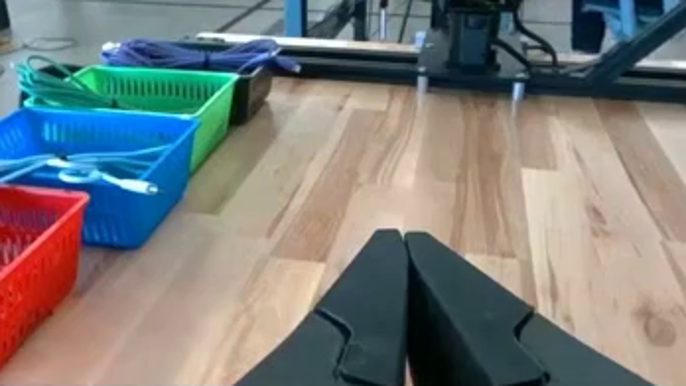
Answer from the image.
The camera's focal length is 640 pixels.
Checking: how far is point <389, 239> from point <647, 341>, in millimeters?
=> Roughly 310 mm.
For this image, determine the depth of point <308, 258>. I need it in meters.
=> 0.427 m.
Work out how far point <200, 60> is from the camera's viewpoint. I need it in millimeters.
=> Estimated at 642 mm.
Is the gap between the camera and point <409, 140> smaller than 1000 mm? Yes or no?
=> Yes
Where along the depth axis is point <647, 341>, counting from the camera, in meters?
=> Looks like 0.356 m.
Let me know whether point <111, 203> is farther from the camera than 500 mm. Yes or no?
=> No
